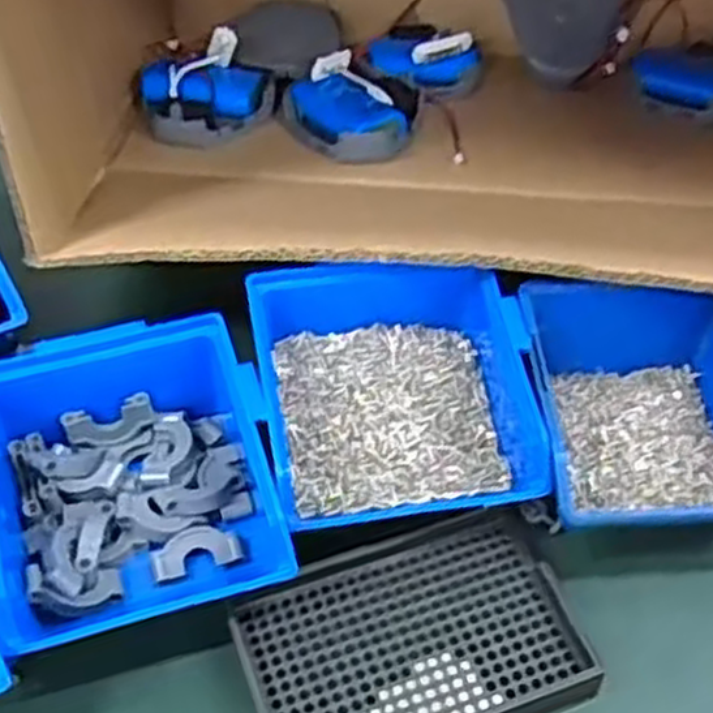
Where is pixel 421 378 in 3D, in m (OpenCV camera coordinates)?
(0.032, 0.011, 0.477)

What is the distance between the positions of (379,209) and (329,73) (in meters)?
0.108

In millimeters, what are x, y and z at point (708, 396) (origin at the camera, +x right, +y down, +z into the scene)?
(177, 21, 491)

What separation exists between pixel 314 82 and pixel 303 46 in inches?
2.08

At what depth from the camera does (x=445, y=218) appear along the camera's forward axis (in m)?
0.533

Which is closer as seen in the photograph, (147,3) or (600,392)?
(600,392)

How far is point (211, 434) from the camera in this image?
1.557ft

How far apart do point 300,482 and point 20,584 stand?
125 mm

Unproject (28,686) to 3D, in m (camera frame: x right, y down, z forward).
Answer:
(-0.135, 0.135, 0.393)

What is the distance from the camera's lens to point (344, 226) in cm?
52.4

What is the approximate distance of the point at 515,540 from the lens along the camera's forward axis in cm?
42.8

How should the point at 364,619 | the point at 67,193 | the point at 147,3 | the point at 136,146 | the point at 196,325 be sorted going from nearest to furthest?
the point at 364,619
the point at 196,325
the point at 67,193
the point at 136,146
the point at 147,3

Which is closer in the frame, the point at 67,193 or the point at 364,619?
the point at 364,619

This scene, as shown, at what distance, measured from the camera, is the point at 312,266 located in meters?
0.465

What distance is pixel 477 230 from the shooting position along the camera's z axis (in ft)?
1.722

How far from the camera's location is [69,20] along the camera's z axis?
527mm

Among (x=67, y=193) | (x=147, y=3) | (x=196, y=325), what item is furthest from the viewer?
(x=147, y=3)

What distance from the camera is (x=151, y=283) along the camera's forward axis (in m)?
0.558

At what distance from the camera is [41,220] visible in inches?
18.58

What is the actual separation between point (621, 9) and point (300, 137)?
226 mm

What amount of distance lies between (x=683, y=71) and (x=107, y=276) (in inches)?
14.79

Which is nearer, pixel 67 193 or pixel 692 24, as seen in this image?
pixel 67 193

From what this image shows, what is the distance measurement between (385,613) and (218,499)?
0.093 metres
